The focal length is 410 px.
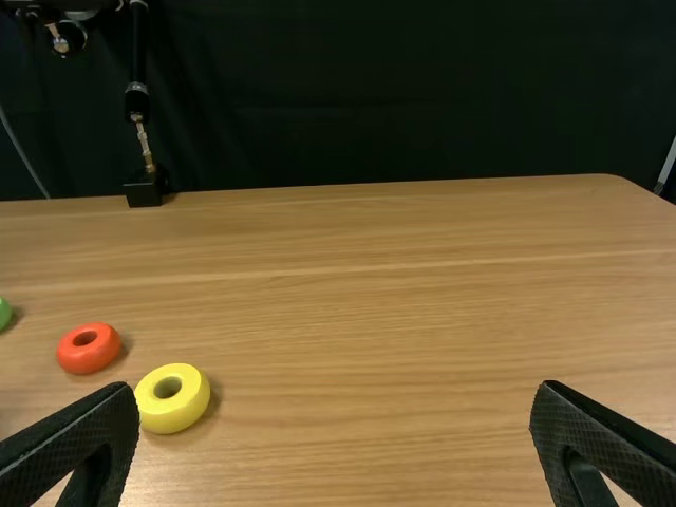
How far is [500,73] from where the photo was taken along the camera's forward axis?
66.0cm

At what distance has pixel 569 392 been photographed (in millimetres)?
82

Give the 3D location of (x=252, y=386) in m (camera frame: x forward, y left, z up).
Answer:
(0.294, 0.056, -0.094)

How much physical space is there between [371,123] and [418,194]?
0.185 meters

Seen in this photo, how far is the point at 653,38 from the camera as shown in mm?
645

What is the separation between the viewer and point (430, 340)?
32.9cm

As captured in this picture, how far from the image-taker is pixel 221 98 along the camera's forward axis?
26.05 inches

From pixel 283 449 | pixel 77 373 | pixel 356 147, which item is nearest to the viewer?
pixel 283 449

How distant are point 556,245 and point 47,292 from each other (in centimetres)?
53.5

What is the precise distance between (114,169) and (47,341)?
0.433m

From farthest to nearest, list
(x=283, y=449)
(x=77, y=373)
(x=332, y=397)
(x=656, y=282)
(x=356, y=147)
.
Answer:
1. (x=356, y=147)
2. (x=656, y=282)
3. (x=77, y=373)
4. (x=332, y=397)
5. (x=283, y=449)

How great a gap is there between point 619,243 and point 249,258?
40.8 centimetres

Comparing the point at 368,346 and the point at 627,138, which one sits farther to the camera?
the point at 627,138

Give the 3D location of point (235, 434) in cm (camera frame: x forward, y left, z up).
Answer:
(26.0, 6.1, -11.5)

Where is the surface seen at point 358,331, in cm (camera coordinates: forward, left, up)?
(34.2, -2.3, -6.3)

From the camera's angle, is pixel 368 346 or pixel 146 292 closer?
pixel 368 346

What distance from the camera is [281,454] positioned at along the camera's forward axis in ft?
0.813

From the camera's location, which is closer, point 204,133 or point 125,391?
point 125,391

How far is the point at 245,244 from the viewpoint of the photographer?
0.472 m

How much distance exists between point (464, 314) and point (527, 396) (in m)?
0.091

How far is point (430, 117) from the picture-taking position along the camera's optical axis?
690 mm

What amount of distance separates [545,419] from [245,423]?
0.220 metres

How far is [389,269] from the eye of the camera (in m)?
0.419
